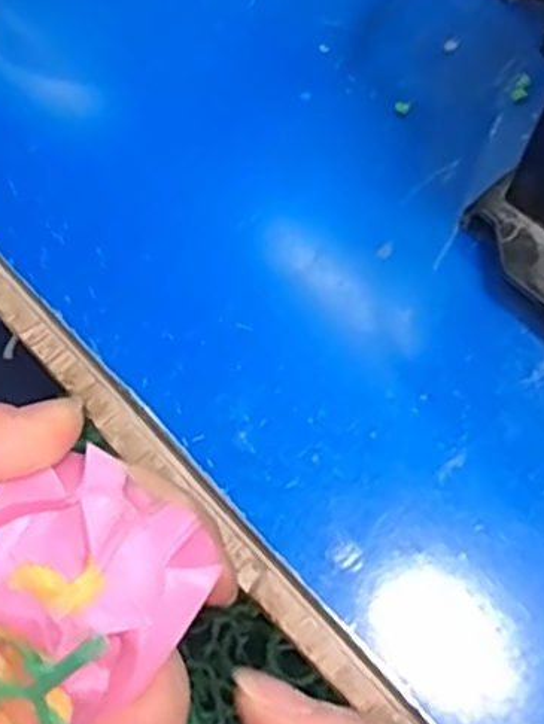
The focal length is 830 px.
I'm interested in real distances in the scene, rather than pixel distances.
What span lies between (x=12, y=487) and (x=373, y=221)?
0.135 m

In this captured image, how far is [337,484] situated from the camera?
0.222 meters

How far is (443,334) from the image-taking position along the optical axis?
24.0 cm

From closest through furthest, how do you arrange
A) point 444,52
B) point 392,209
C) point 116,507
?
point 116,507 < point 392,209 < point 444,52

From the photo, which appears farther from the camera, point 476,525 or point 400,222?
point 400,222

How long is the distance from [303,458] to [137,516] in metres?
0.056

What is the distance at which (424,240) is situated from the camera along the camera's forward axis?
9.93 inches

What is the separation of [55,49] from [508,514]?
233 mm

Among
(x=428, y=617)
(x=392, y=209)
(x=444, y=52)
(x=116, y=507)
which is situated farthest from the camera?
(x=444, y=52)

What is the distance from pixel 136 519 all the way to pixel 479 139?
16.5 centimetres

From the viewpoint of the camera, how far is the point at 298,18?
0.286 metres

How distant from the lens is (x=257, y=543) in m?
0.220

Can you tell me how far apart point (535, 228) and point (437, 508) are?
0.269 feet

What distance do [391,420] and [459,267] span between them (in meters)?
0.053

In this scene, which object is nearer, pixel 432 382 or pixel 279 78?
pixel 432 382

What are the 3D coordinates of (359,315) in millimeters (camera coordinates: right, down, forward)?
(25, -14, 241)

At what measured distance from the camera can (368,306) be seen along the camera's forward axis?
24.2 centimetres

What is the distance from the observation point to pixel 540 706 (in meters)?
0.204

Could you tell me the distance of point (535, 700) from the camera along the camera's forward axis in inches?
8.06

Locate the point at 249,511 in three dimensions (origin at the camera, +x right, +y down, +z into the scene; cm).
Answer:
(-0.6, 3.7, 22.1)

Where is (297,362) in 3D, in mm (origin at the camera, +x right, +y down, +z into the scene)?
(7, -1, 235)

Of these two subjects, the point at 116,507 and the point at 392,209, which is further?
the point at 392,209

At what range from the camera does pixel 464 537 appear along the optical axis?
0.219 m
